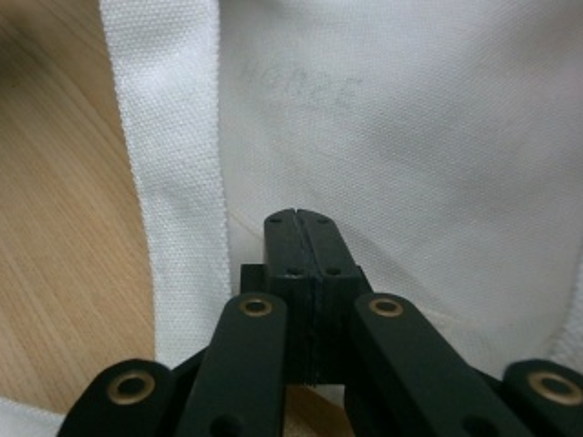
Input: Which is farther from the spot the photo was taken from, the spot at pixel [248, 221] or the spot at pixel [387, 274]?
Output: the spot at pixel [248, 221]
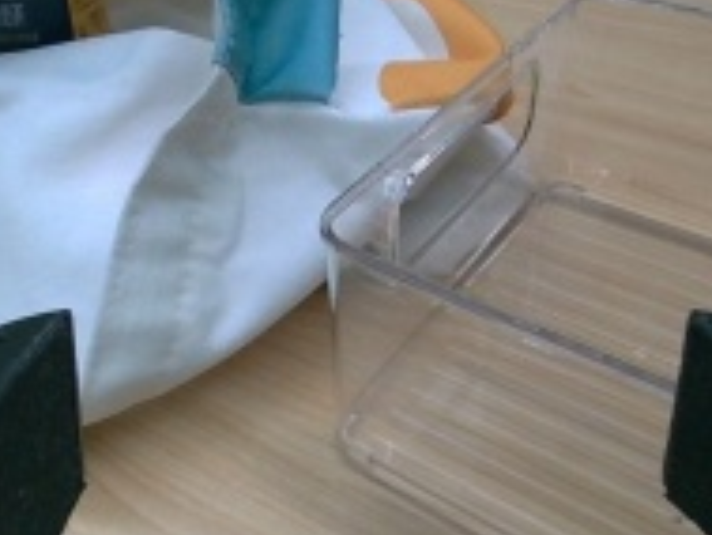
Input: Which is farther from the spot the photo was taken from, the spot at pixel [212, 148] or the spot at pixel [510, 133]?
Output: the spot at pixel [510, 133]
